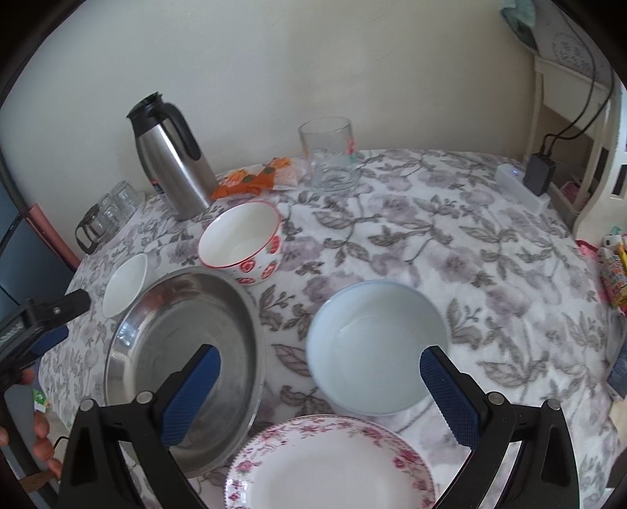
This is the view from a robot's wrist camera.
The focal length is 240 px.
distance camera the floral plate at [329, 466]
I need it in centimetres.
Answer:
16.7
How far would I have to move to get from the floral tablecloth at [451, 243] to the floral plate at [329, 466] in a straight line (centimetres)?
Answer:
29.3
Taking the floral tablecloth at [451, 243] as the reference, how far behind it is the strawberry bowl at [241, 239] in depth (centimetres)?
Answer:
7.1
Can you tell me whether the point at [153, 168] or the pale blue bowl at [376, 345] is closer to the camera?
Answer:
pale blue bowl at [376, 345]
